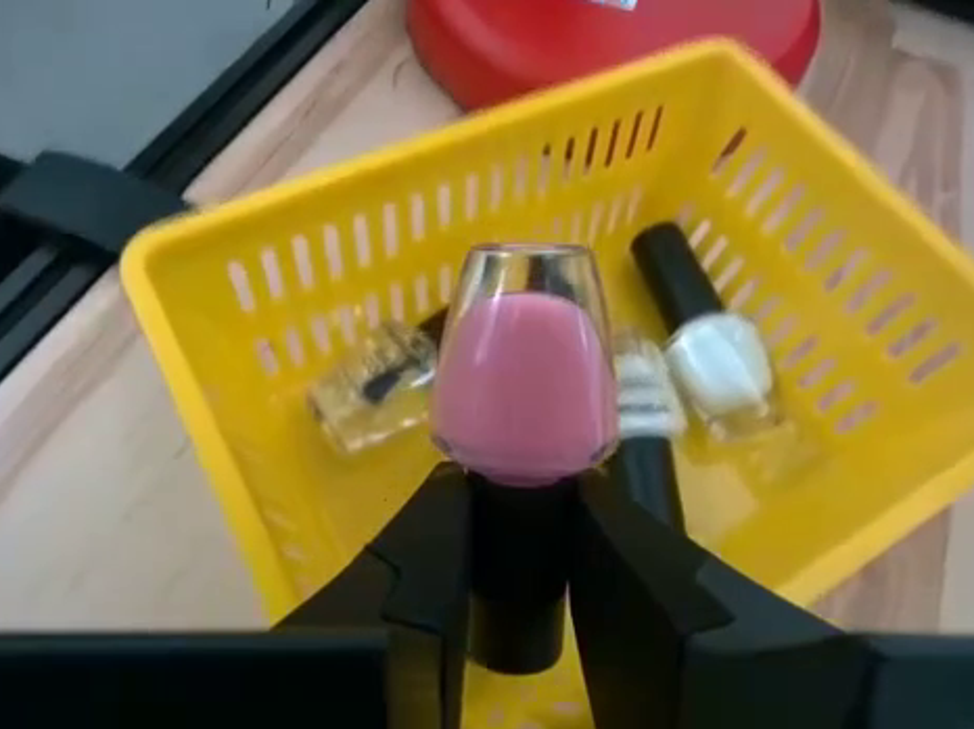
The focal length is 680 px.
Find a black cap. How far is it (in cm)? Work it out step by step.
Position in the image: (674, 274)
Endpoints: (649, 287), (699, 262)
Size in pixels = sqrt((699 - 649)^2 + (287 - 262)^2) = 56 px
True size ≈ 1.5 cm
Depth = focal length * true size / size in pixels = 680 * 1.5 / 56 = 18.2 cm
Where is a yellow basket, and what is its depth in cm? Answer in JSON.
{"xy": [929, 379], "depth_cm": 14.5}
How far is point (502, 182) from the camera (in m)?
0.16
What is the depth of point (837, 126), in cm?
24.1
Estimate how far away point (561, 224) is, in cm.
18.2
